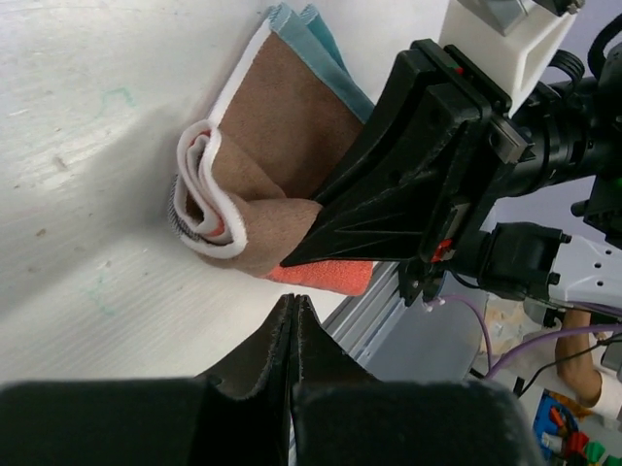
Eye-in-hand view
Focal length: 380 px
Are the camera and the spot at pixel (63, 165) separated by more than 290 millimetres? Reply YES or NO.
NO
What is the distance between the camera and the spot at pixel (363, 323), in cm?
~40.1 centimetres
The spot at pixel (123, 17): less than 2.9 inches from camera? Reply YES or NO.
NO
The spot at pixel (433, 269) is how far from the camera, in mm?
~502 millimetres
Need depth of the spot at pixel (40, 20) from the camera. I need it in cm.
~13.6 centimetres
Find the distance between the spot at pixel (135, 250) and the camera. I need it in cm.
~18.4 centimetres
